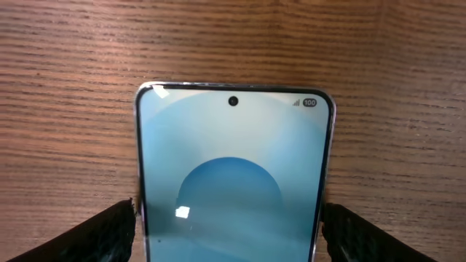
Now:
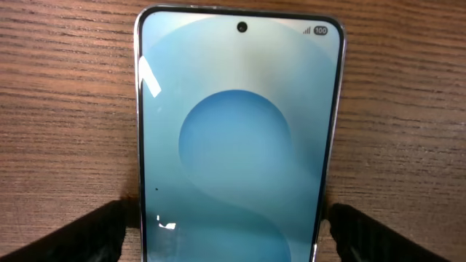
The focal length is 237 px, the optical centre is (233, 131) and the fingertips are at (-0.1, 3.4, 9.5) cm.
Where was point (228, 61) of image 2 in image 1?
[221, 131]
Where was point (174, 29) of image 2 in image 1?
[169, 104]
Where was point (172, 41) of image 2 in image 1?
[167, 114]
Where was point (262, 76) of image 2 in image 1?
[254, 144]
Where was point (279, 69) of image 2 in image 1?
[270, 138]
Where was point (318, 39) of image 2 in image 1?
[307, 111]
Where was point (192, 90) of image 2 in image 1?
[188, 157]
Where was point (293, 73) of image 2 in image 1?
[283, 141]
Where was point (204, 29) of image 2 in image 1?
[198, 103]
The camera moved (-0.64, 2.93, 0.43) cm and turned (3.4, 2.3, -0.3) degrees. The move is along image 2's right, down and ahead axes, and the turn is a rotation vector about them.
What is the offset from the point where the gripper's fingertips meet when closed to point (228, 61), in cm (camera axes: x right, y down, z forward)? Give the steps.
Match in image 1: (221, 131)
Lens distortion: small
With the camera's turn undone = (221, 131) rotated by (-3.4, -2.3, 0.3) degrees = (211, 145)
Shift in y = 145 - 61 = 84 px
Pixels from centre = 145 - 131 = 14 px
Depth = (focal length * move down - pixels from centre * move ahead) / shift = (237 * 2.93 - 14 * 0.43) / 84 = (694.41 - 6.02) / 84 = 688.39 / 84 = 8.2 cm
Right of the camera = (x - centre x) * depth / focal length = (228 - 233) * 8.2 / 237 = -0.2 cm
Down from the camera = (y - centre y) * depth / focal length = (61 - 131) * 8.2 / 237 = -2.4 cm
From the fingertips = (right, down, depth) - fingertips = (-0.2, -2.4, 8.2) - (-0.1, 3.4, 9.5) = (-0.1, -5.8, -1.3) cm
Between the fingers? no
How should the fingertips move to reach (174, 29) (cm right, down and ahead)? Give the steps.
Match in image 1: (169, 104)
Lens distortion: small
With the camera's turn undone = (169, 104) rotated by (-3.4, -2.3, 0.3) degrees = (159, 118)
Shift in y = 118 - 29 = 89 px
Pixels from centre = 118 - 131 = -13 px
Depth = (focal length * move down - pixels from centre * move ahead) / shift = (237 * 2.93 - (-13) * 0.43) / 89 = (694.41 - (-5.59)) / 89 = 700 / 89 = 7.9 cm
Right of the camera = (x - centre x) * depth / focal length = (174 - 233) * 7.9 / 237 = -2.0 cm
Down from the camera = (y - centre y) * depth / focal length = (29 - 131) * 7.9 / 237 = -3.4 cm
From the fingertips = (right, down, depth) - fingertips = (-2.0, -3.4, 7.9) - (-0.1, 3.4, 9.5) = (-1.9, -6.8, -1.6) cm
Between the fingers? no
